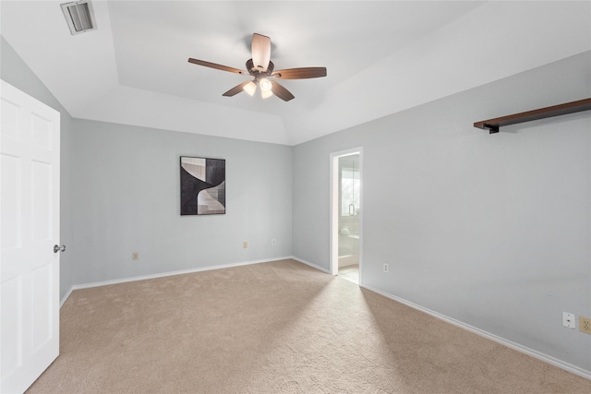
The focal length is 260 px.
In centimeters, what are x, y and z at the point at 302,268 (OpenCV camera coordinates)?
(13, 133, 486)

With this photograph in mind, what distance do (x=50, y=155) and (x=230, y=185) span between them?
2.95 m

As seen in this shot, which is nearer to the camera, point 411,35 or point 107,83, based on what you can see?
point 411,35

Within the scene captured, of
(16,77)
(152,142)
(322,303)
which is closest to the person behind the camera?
(16,77)

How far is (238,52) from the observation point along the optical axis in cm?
278

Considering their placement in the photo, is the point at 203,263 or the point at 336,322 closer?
the point at 336,322

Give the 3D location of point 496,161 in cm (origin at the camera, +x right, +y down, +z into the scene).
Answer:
(192, -34, 251)

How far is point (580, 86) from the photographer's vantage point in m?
2.04

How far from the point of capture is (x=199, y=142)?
467cm

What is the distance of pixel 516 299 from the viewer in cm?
236

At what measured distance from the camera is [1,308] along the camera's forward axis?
1.65 m

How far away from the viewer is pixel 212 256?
4.82m

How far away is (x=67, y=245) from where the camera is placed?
3.52 metres

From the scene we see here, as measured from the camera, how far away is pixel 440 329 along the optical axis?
2.68 meters

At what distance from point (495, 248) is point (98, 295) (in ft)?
15.6

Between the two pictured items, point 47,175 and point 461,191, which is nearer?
point 47,175

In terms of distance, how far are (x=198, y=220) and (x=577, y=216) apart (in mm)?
4737

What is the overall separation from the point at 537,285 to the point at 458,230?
0.77 m

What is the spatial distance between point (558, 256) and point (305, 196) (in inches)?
147

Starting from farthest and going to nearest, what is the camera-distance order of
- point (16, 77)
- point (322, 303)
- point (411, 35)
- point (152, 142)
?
point (152, 142) > point (322, 303) > point (411, 35) > point (16, 77)

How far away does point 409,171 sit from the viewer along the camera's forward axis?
3320 millimetres

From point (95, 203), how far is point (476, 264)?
5002 mm

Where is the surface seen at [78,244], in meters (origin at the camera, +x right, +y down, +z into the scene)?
(-3.14, 0.69, 3.79)
